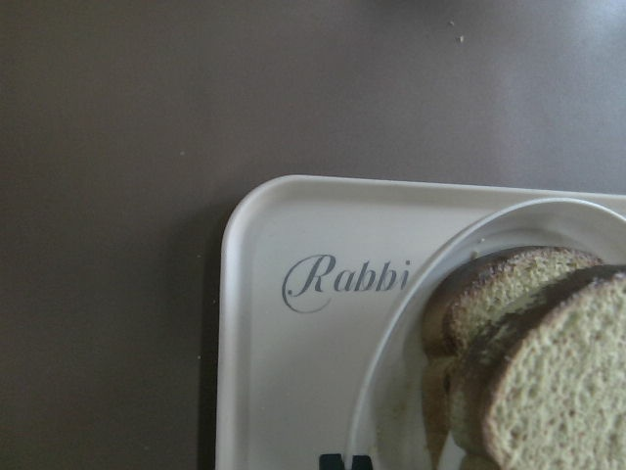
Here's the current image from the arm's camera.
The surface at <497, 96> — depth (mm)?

approximately 258 millimetres

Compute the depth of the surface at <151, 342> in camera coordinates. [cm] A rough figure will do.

approximately 20 centimetres

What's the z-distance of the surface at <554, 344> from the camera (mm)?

approximately 128 millimetres

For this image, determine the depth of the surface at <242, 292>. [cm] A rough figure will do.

approximately 20 centimetres

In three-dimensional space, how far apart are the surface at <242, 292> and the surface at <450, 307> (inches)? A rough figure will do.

approximately 4 inches

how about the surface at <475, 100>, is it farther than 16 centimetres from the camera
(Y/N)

Y

